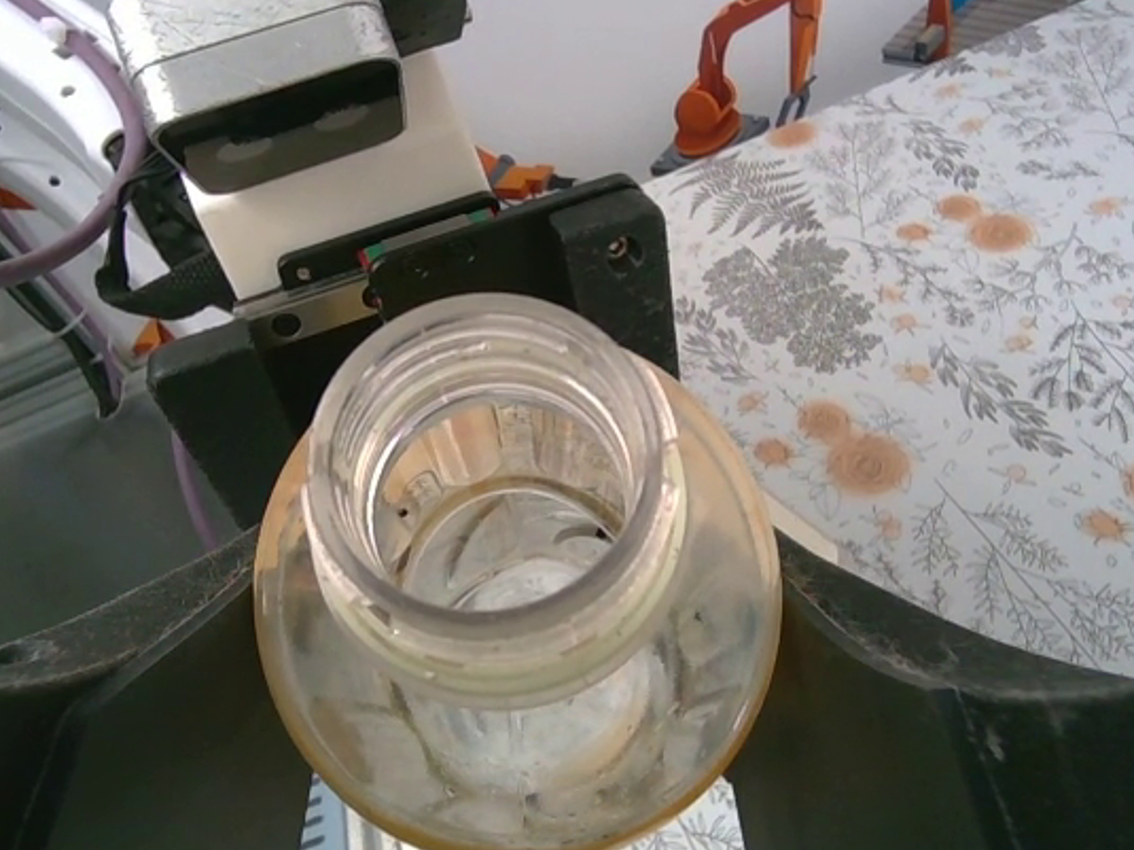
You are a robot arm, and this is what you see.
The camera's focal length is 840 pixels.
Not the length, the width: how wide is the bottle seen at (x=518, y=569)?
That'd be about 6.4 cm.
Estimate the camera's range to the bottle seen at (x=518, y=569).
Close to 11.1 cm.
